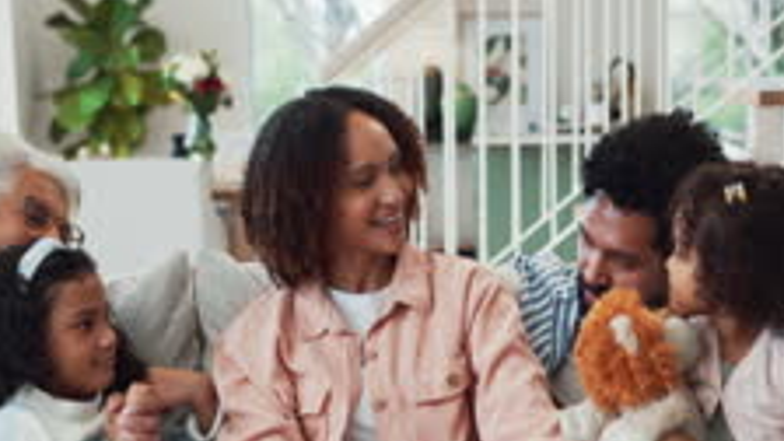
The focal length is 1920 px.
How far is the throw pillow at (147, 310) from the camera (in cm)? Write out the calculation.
Opposite edges: (178, 251), (177, 367)
True span ≈ 17.7 cm
Span in the image = √((178 - 177)² + (367 - 251)²) = 116 px
Distance = focal length · true span / span in the image = 1920 · 17.7 / 116 = 293.0 cm
